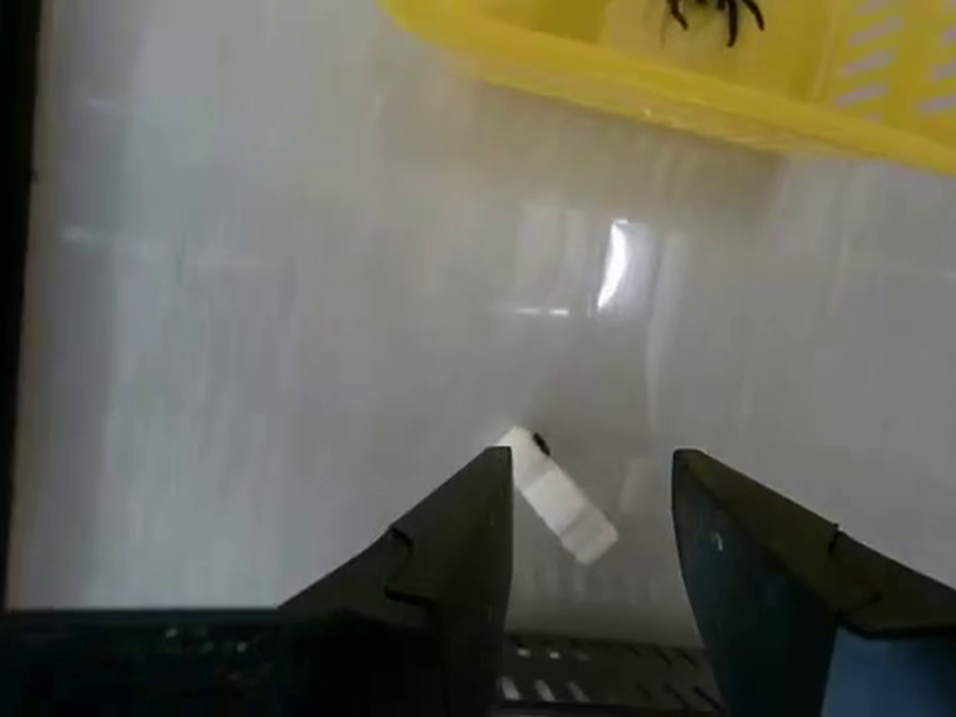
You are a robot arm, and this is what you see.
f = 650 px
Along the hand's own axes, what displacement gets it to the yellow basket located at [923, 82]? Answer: Right 6.7 cm, up 6.5 cm, forward 4.3 cm
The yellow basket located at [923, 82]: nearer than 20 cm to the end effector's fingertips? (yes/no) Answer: Yes
